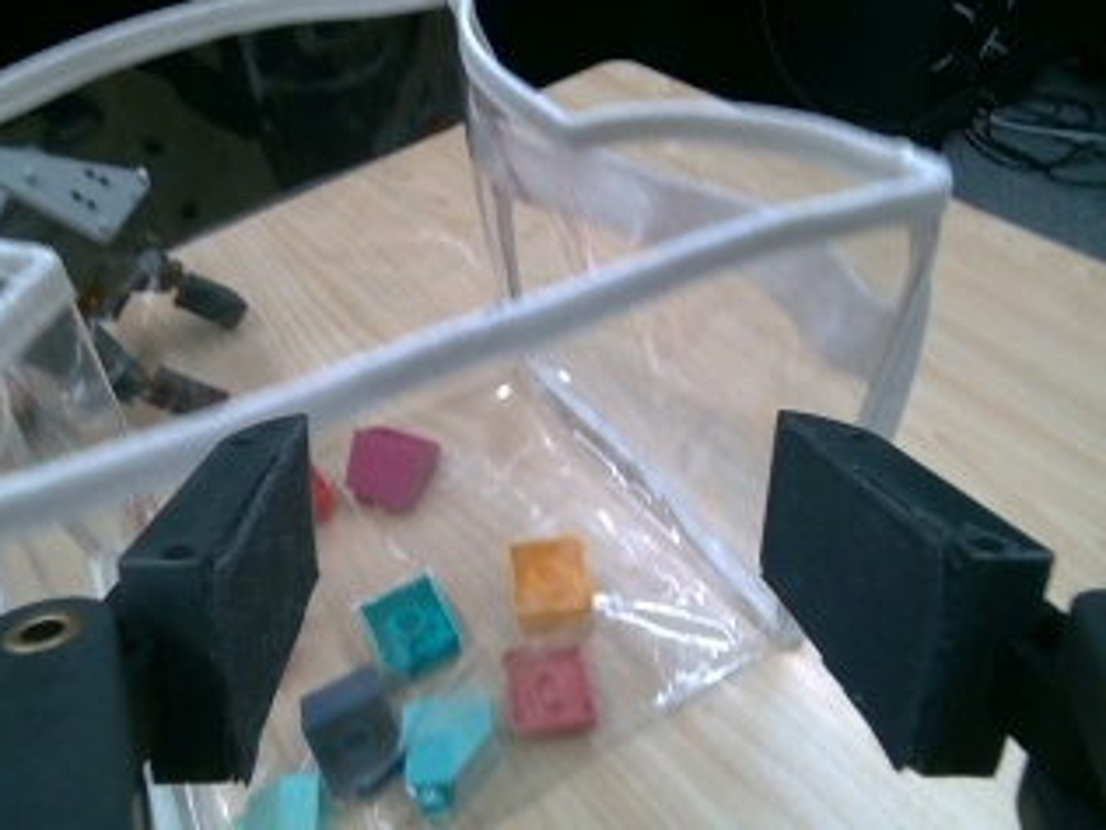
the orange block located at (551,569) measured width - 0.03 metres
